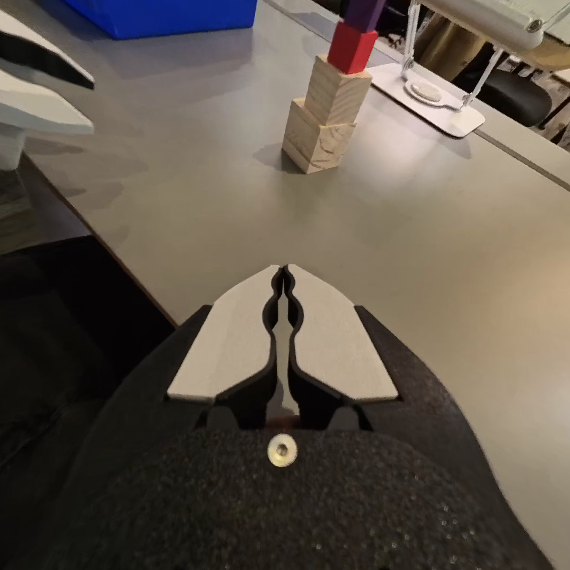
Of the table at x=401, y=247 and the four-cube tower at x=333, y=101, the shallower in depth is the four-cube tower.
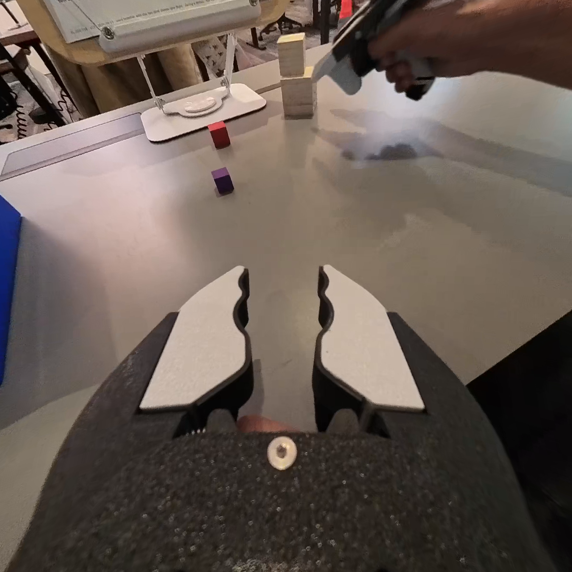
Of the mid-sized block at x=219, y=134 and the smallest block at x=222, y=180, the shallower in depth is the smallest block.
